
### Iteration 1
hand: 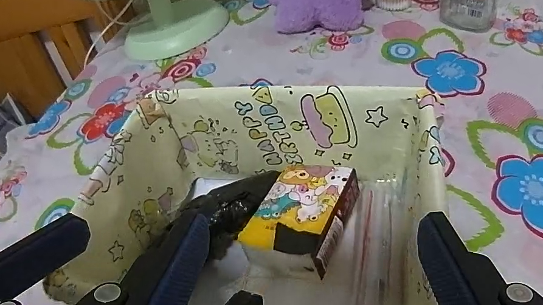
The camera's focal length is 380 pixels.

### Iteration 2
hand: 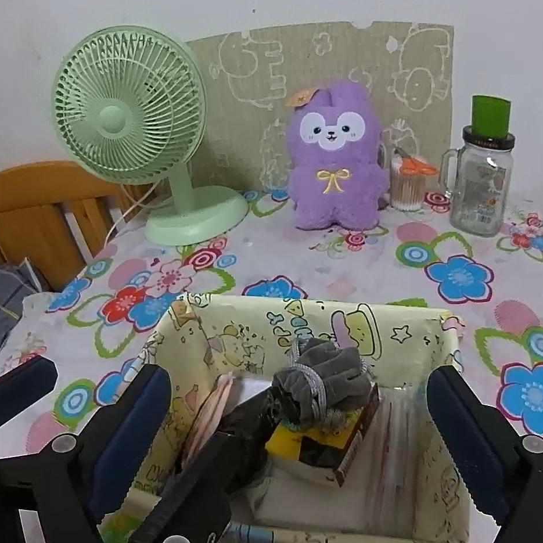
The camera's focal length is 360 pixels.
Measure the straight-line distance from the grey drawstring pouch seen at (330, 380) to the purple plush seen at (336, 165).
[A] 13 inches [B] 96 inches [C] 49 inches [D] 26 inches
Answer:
[A]
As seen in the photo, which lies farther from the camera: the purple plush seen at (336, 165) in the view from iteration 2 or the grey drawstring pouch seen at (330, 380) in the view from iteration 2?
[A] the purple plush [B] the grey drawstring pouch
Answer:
[A]
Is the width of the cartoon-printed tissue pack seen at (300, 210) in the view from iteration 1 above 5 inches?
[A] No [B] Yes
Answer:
[A]
